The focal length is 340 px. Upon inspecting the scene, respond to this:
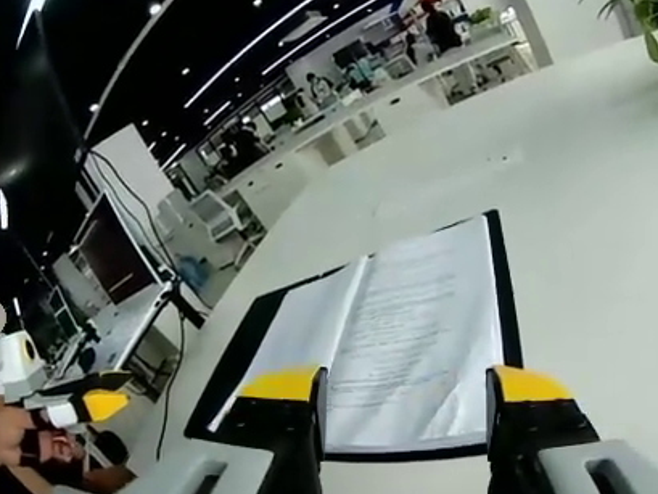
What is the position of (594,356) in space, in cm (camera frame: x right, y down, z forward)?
(19.1, 8.8, 18.6)

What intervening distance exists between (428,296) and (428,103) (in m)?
2.267

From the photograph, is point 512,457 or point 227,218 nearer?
point 512,457

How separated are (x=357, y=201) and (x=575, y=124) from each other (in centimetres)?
48.9

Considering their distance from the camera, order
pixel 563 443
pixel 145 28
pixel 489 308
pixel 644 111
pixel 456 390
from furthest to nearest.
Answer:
pixel 145 28 → pixel 644 111 → pixel 489 308 → pixel 456 390 → pixel 563 443

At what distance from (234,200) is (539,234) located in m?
3.366

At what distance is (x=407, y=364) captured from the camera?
29.7cm

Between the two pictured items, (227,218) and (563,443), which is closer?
(563,443)

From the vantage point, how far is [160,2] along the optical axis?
2165 millimetres

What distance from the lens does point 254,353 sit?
510 mm

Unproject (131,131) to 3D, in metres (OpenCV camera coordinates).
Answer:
(-2.981, -1.575, 4.157)

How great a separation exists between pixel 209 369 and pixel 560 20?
115.47 inches

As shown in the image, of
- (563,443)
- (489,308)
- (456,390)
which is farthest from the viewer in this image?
(489,308)

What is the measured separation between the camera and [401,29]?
4232 millimetres

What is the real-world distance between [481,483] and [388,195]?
0.585m

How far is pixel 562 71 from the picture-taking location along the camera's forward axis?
0.694 metres

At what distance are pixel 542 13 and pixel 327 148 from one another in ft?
7.610

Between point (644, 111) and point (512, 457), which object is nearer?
point (512, 457)

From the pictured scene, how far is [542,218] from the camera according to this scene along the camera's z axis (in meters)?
0.340

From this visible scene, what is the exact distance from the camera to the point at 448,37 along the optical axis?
144.17 inches

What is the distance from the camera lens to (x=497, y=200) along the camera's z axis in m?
0.429

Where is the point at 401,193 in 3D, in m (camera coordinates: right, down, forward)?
(0.142, -0.105, 0.656)

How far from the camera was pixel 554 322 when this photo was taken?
0.771ft
